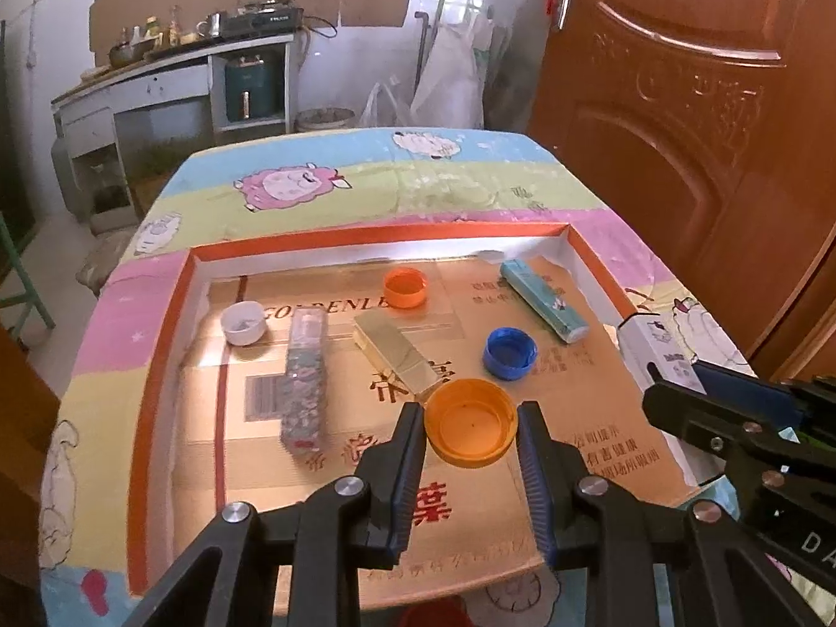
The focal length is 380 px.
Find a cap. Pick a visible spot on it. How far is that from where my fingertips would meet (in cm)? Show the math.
Where the fingertips would meet: pixel (472, 414), depth ≈ 13.1 cm
Cap: pixel (471, 417), depth ≈ 12.1 cm
Forward = object depth - fingertip depth = 12.1 - 13.1 = -1.0 cm
Right of the fingertips ≈ 0.0 cm
Down from the fingertips ≈ -0.1 cm
Straight-line distance = sqrt(forward^2 + right^2 + down^2) = sqrt((-1.0)^2 + 0.0^2 + (-0.1)^2) = 1.0 cm
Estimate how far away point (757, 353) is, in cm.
51.1
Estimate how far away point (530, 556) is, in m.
0.15
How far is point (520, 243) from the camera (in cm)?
30.0
